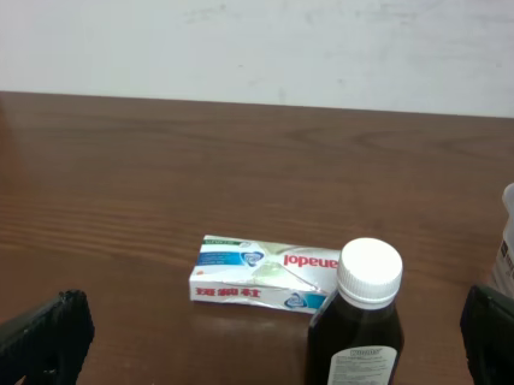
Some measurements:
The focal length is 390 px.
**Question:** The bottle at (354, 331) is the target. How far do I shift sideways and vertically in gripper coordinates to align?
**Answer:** right: 0.043 metres; down: 0.084 metres

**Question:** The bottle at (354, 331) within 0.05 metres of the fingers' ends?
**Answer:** no

